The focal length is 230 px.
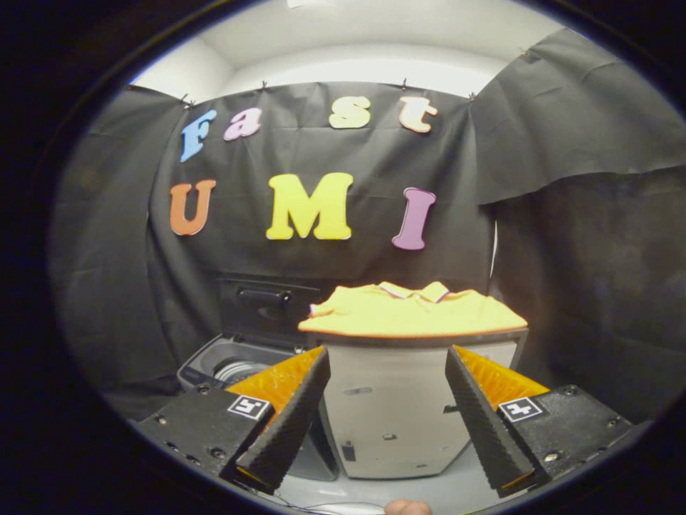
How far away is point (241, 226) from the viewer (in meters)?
0.957

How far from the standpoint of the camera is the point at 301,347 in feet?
2.075

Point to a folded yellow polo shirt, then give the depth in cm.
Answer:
(413, 311), 39.1 cm

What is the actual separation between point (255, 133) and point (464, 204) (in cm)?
103.9

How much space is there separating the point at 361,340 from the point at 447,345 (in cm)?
13.5

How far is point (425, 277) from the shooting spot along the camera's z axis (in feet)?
3.044

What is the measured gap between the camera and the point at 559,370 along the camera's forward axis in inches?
15.41

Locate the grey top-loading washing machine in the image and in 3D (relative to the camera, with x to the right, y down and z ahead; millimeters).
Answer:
(230, 365), at (-397, 391, 610)

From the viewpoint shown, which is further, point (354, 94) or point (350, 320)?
point (354, 94)

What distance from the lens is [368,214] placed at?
0.918 metres

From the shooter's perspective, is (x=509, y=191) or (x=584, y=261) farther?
(x=509, y=191)

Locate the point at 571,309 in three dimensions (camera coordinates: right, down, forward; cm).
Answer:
(63.5, 17.6, 39.2)

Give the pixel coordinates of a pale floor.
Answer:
[430, 493]

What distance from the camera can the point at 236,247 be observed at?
982 millimetres

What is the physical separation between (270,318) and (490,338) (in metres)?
0.582

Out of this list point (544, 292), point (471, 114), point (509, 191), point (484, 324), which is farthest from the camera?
point (471, 114)

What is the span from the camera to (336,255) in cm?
94.6

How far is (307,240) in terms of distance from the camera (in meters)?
0.946

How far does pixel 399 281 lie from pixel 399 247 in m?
0.166

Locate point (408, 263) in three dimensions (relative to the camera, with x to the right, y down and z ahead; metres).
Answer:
(0.271, 0.029, 0.934)

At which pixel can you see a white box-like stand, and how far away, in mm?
[394, 408], 345 mm
